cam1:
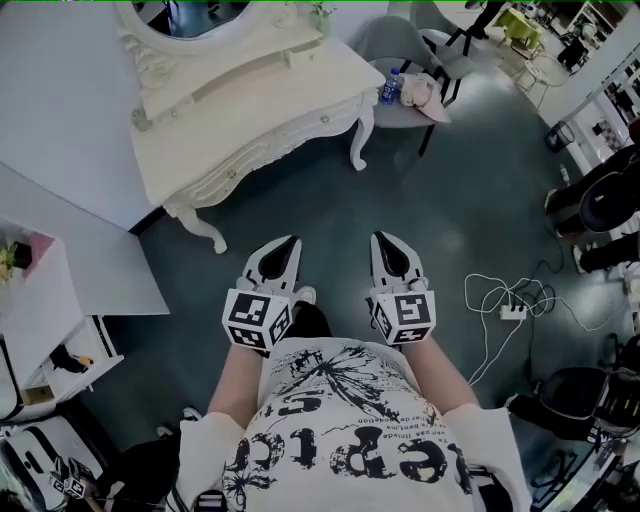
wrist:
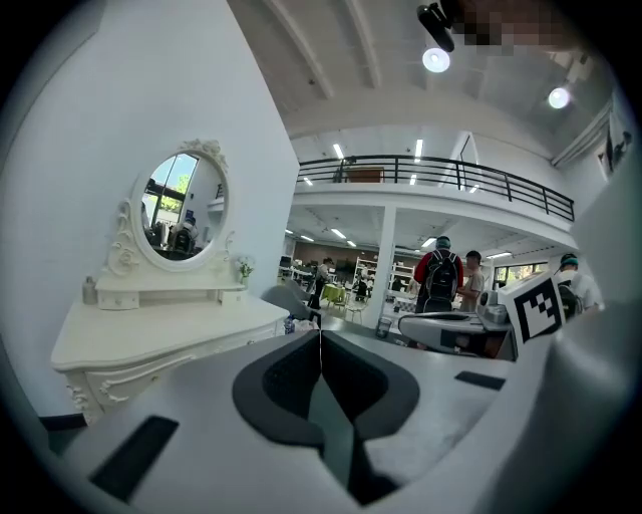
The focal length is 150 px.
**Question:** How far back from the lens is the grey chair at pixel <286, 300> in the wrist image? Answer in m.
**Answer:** ~1.35 m

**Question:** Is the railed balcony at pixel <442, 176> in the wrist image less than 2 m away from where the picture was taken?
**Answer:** No

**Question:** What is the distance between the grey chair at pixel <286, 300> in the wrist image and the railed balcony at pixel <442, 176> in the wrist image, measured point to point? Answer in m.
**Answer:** ~4.00 m

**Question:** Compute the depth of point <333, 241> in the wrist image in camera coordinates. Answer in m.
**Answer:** ~5.47 m

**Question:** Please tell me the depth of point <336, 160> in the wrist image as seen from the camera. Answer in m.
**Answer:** ~3.55 m

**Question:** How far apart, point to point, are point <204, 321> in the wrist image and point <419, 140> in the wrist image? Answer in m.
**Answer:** ~5.79 m

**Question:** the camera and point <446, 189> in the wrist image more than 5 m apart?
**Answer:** No

